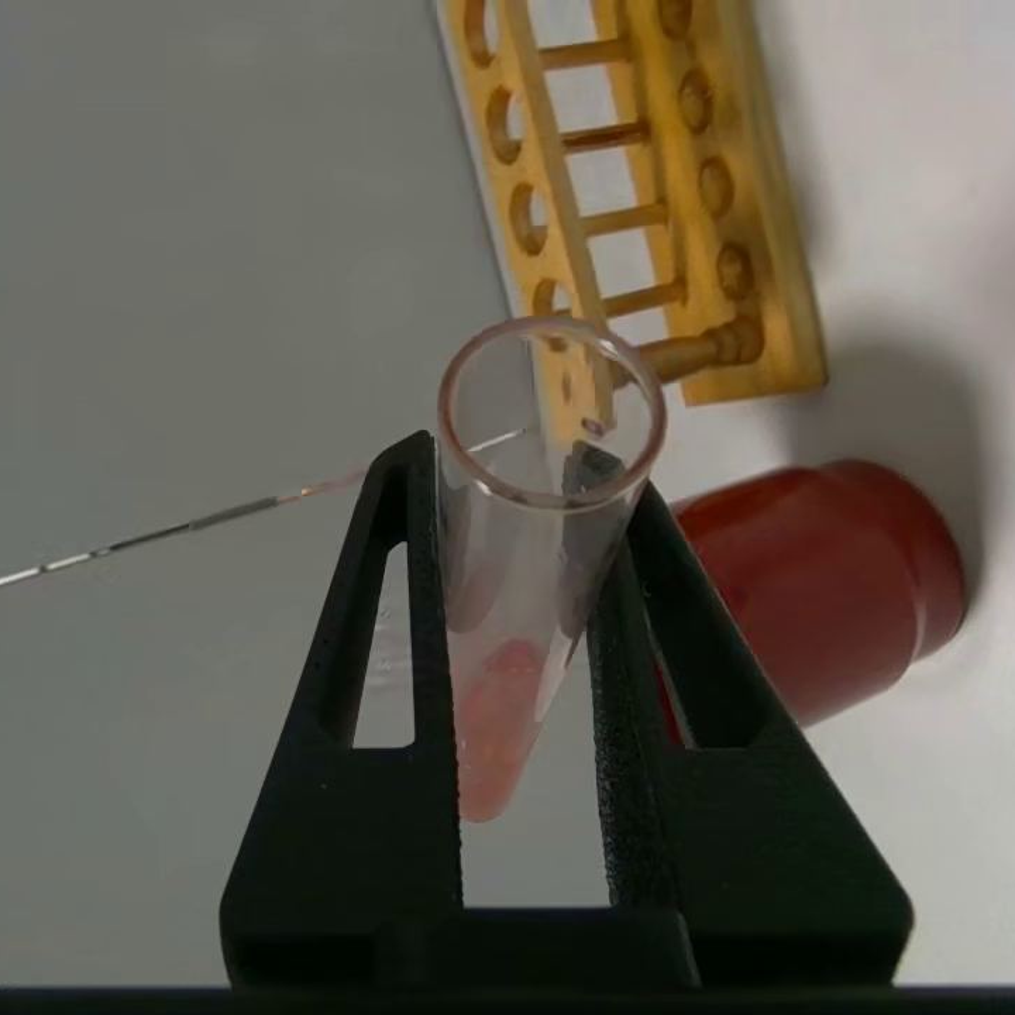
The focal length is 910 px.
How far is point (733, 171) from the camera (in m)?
0.30
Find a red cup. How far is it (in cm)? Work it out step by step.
Position in the image: (822, 540)
Endpoints: (782, 471), (899, 679)
Apparent span = √((899 - 782)² + (679 - 471)²) = 239 px
True span ≈ 7.0 cm
Depth = focal length · true span / apparent span = 910 · 7.0 / 239 = 26.7 cm
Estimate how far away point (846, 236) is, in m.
0.28
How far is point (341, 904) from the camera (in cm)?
6.9
